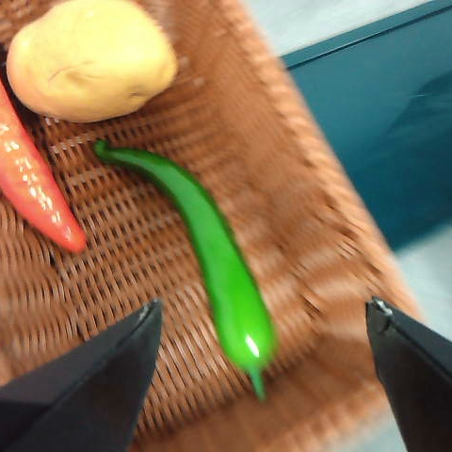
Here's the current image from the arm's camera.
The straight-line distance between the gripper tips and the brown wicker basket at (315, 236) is 12 cm.
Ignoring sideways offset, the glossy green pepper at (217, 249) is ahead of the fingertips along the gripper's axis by 10 cm.
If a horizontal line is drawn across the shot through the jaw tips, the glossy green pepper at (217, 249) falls above it.
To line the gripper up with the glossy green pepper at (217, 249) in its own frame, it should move 3 cm to the left and 2 cm down.
